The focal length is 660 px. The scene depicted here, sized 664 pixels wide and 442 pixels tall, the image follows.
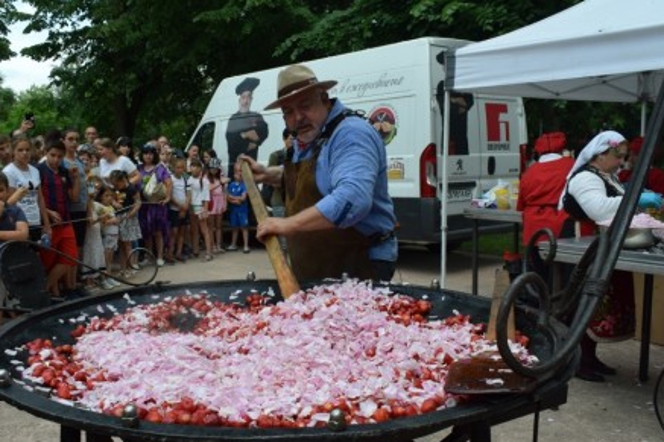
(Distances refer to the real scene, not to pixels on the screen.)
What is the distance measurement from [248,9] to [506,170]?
282 inches

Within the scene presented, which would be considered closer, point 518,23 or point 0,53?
point 518,23

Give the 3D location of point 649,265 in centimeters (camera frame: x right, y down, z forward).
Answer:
(171, 24, 366)

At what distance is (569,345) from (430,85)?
21.8 feet

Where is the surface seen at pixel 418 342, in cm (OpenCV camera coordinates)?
(26, 37, 200)

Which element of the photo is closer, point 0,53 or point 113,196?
point 113,196

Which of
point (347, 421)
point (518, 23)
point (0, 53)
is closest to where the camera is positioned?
point (347, 421)

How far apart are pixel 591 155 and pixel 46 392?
152 inches

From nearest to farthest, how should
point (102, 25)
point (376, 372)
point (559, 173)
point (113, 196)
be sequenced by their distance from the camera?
point (376, 372) < point (559, 173) < point (113, 196) < point (102, 25)

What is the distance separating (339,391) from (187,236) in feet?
29.1

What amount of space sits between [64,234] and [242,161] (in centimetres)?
432

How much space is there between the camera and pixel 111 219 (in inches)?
312

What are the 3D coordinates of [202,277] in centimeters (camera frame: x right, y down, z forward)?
(-168, 73, 845)

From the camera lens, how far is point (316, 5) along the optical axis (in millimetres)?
16103

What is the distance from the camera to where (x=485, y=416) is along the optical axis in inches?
58.4

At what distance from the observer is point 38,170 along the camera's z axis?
6477 millimetres

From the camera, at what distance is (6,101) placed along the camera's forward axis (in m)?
45.2

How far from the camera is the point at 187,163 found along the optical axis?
10410mm

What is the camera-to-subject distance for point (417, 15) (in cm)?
1073

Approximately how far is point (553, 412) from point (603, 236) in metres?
2.74

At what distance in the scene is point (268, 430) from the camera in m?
1.40

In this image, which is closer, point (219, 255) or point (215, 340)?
point (215, 340)

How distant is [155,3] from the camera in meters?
15.2
